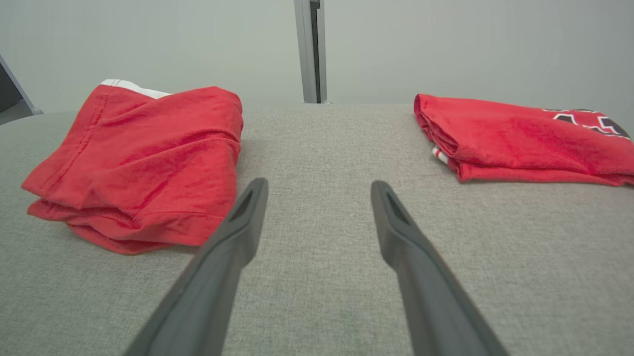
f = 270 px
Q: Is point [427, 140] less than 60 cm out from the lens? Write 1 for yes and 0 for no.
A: 1
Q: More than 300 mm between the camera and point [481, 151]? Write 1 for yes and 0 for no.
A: 0
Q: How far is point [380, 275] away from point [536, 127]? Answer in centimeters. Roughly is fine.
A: 23 cm
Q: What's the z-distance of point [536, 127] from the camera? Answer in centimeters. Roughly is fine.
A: 26 cm
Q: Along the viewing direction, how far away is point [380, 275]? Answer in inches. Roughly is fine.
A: 7 in
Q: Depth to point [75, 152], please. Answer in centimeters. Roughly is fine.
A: 22 cm
